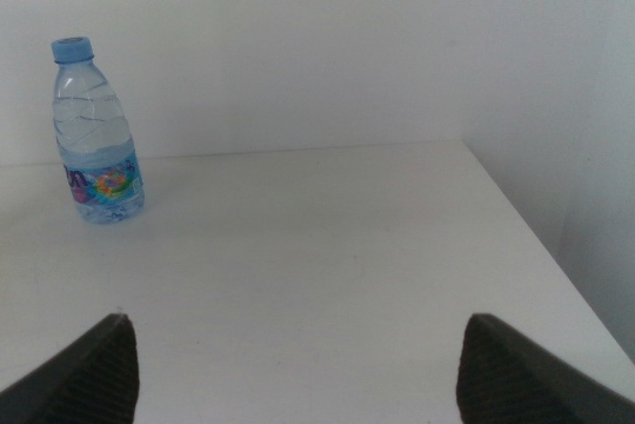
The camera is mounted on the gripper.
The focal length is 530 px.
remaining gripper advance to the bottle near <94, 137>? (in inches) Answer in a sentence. In the gripper's forward direction, the gap from the tips to the bottle near <94, 137> measures 14.5 inches.
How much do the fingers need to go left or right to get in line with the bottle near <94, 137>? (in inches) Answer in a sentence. The left/right displacement of the bottle near <94, 137> relative to the tool tip is 6.5 inches to the left.
